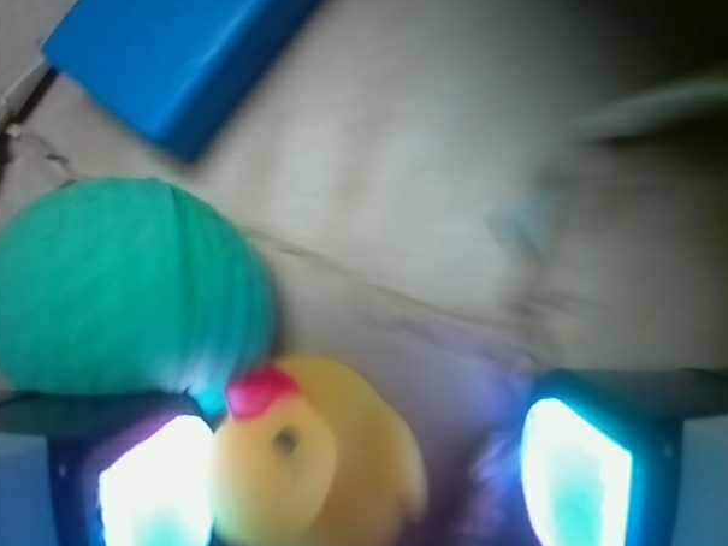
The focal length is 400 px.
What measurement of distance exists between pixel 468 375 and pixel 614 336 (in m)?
0.03

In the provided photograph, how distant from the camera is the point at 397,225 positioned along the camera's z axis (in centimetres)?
7.6

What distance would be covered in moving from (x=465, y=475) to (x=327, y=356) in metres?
0.03

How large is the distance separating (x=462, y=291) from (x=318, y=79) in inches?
2.01

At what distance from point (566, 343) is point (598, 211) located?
0.03m

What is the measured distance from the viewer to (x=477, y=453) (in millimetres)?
72

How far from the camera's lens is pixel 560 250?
74 mm

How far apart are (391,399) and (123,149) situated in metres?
0.07

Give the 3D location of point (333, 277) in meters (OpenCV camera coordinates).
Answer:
(-0.006, 0.001, 0.075)

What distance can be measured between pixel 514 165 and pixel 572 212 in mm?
14

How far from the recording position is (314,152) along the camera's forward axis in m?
0.08

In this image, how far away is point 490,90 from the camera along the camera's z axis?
0.258 ft

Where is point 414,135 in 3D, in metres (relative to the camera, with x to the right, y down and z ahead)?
(0.010, -0.027, 0.078)

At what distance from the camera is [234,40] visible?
0.07 meters

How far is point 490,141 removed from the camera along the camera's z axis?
0.08m

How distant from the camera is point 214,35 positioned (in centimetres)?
6.7

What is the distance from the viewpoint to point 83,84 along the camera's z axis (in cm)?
6.6

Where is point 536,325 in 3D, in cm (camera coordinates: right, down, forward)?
(3.1, 1.0, 7.3)
